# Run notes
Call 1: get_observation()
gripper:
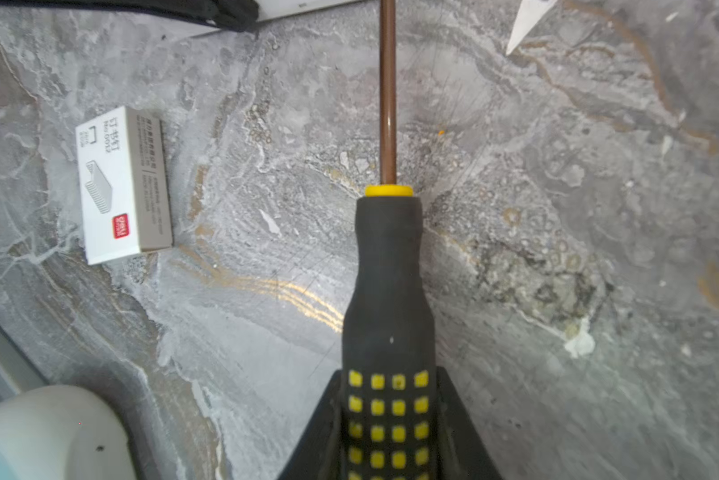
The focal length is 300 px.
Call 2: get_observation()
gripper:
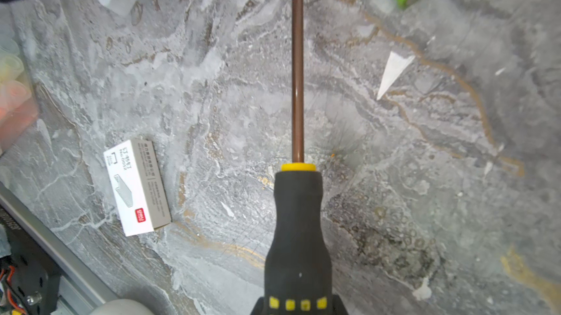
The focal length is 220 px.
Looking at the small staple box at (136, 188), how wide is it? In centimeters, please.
3.2 cm.
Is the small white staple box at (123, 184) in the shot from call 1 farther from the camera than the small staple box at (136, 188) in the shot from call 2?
No.
